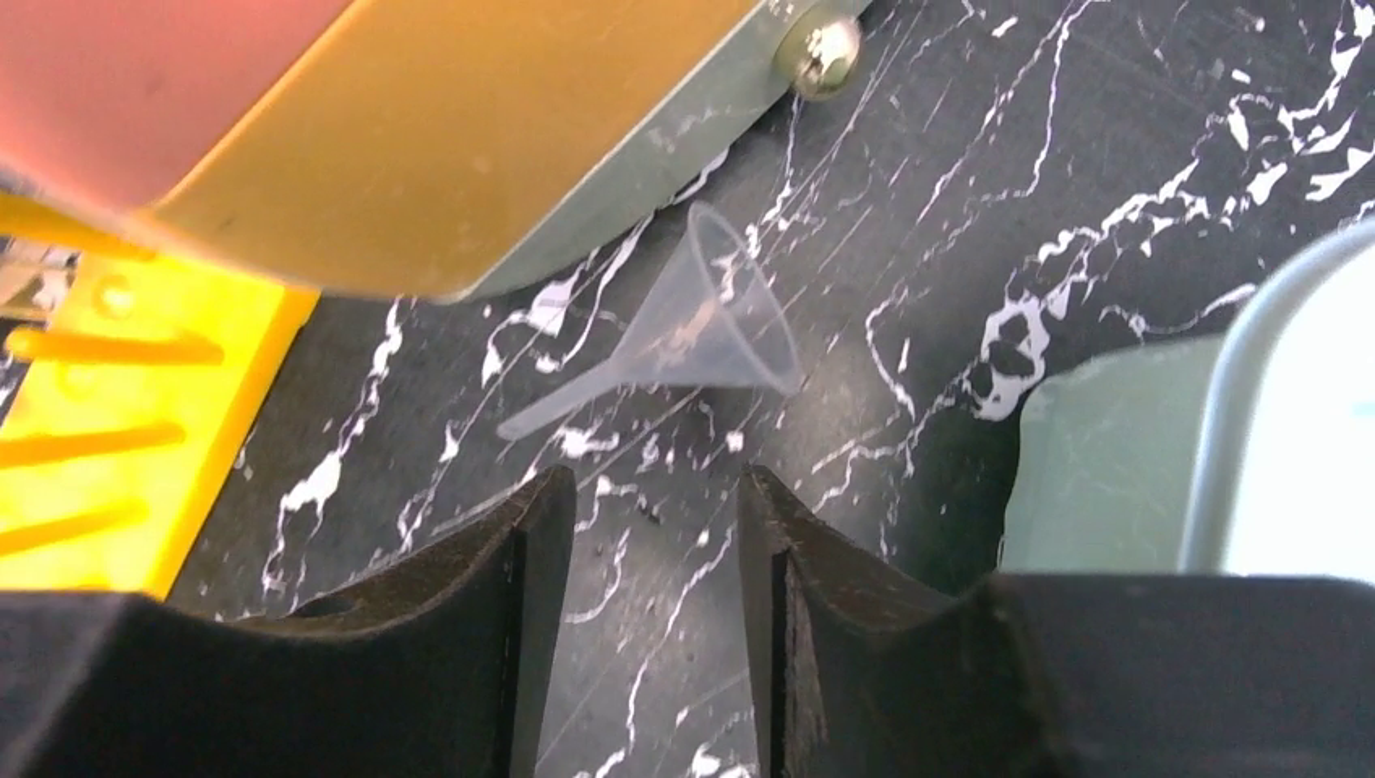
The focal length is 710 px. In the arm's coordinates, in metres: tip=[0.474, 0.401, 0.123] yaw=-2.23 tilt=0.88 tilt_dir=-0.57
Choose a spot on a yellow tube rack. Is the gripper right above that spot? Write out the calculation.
Yellow tube rack: at (154, 355)
Going straight down, the gripper lands at: (692, 447)
Gap right in the picture ≈ -0.165 m
Gap up in the picture ≈ 0.032 m
Picture right, in the arm's axes = (cos(yaw), sin(yaw)) = (cos(-2.23), sin(-2.23)) = (-0.612, -0.790)
Picture up, in the arm's axes = (-sin(yaw), cos(yaw)) = (0.790, -0.612)
Move = gap right × picture right + gap up × picture up = -0.165 × (-0.612, -0.790) + 0.032 × (0.790, -0.612) = (0.126, 0.111) m
Target = tip + move = (0.474, 0.401) + (0.126, 0.111) = (0.600, 0.512) m
Length of the move = √(0.126² + 0.111²) = 0.168 m
Lined up (within 0.02 m)? 0.168 ≥ 0.02, so no
